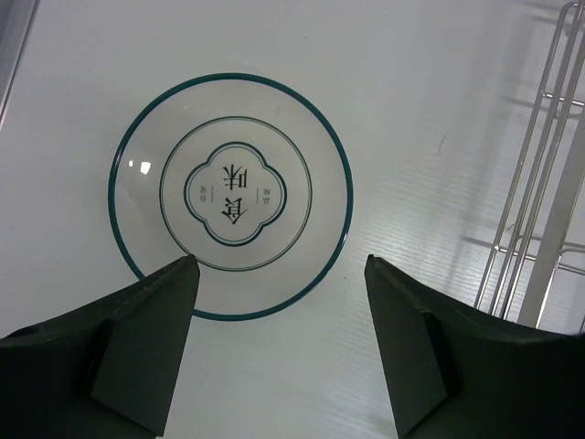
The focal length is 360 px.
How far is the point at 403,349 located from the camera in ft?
0.330

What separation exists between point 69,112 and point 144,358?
27.0 cm

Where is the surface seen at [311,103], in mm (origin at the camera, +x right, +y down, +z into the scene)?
(12, -89, 274)

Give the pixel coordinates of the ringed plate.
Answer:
(230, 196)

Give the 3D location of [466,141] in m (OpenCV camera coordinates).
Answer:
(0.129, -0.059, 0.269)

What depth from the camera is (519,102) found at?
0.267m

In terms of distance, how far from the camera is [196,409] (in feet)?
0.908

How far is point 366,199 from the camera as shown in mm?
273

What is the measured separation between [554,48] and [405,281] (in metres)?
0.267

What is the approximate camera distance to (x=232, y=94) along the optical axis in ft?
0.911

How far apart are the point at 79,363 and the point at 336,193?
0.723 ft

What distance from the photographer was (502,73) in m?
0.268

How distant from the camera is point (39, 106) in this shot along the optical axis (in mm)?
292

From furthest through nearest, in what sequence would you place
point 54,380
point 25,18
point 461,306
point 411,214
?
point 25,18, point 411,214, point 461,306, point 54,380

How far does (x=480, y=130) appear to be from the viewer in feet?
0.881

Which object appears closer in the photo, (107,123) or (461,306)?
(461,306)

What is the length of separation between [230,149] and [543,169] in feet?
0.770

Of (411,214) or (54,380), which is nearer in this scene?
(54,380)
